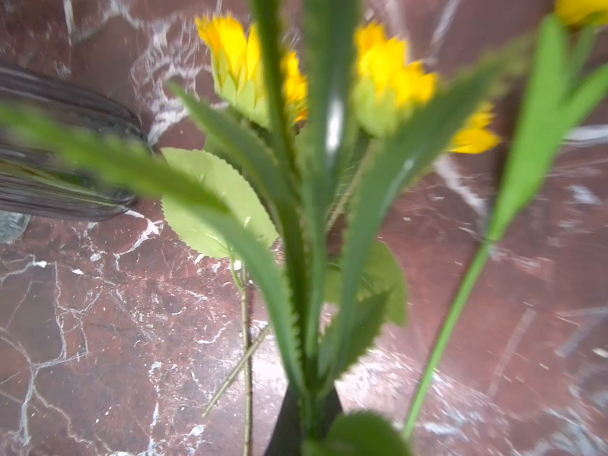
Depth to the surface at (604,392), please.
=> 15.0cm
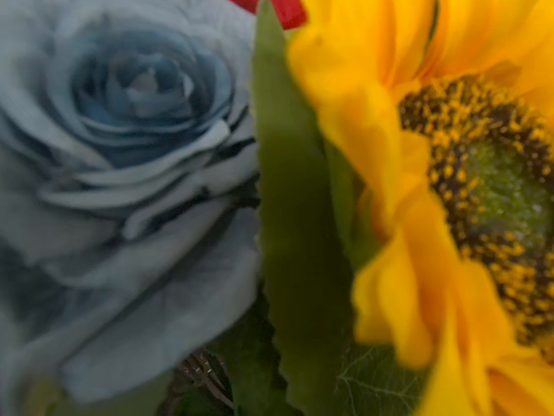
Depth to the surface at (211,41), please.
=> 7.7cm
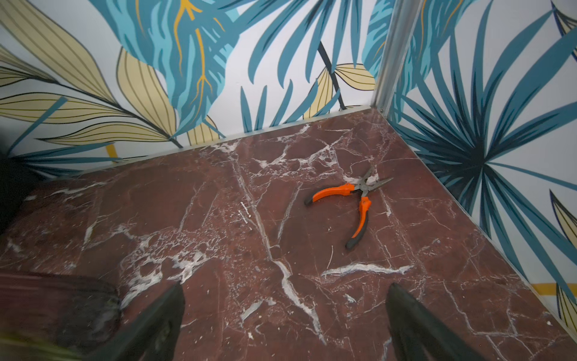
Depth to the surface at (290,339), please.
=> 25.4cm
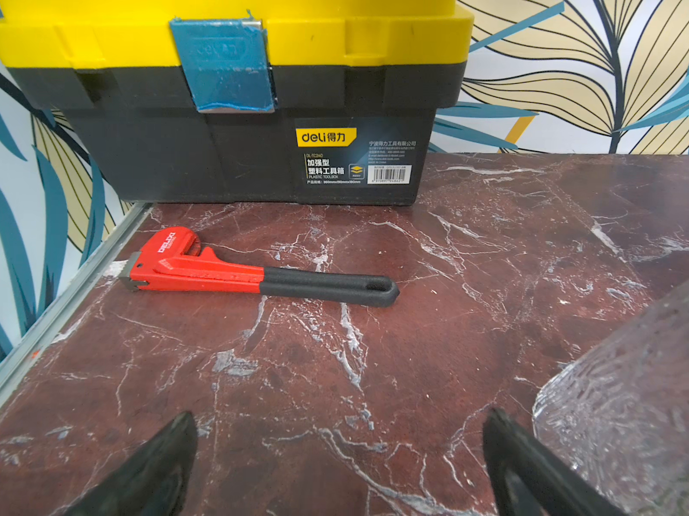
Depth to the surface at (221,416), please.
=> 17.7cm
